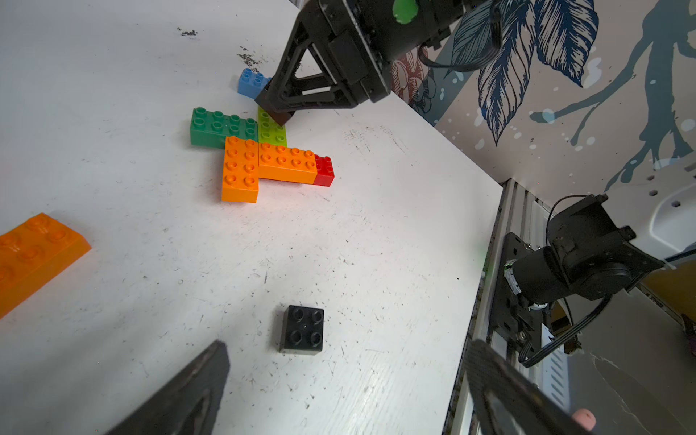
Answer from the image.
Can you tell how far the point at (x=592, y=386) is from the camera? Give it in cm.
32.3 centimeters
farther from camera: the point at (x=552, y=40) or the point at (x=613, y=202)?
the point at (x=613, y=202)
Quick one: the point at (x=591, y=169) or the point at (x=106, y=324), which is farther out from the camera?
the point at (x=591, y=169)
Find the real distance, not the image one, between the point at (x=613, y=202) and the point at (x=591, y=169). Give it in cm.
8.1 centimeters
